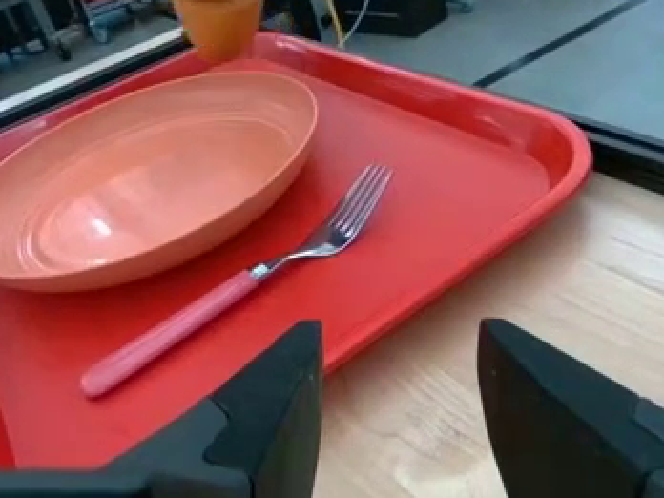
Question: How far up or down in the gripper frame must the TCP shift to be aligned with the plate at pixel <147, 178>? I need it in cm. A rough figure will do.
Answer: 6 centimetres down

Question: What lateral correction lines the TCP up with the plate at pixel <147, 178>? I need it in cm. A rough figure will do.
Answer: 15 centimetres to the left

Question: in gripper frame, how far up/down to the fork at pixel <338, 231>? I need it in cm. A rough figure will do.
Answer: 6 centimetres down

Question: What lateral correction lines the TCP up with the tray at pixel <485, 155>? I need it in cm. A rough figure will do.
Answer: 8 centimetres to the right

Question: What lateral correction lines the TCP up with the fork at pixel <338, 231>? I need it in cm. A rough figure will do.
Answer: 1 centimetre to the left

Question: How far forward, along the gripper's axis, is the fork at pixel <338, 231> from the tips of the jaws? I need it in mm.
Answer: 227 millimetres

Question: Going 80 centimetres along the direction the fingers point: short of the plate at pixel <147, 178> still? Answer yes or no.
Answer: no

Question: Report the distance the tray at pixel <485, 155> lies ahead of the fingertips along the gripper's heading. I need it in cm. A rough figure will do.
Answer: 28 centimetres

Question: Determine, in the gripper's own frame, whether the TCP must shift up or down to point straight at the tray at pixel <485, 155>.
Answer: down

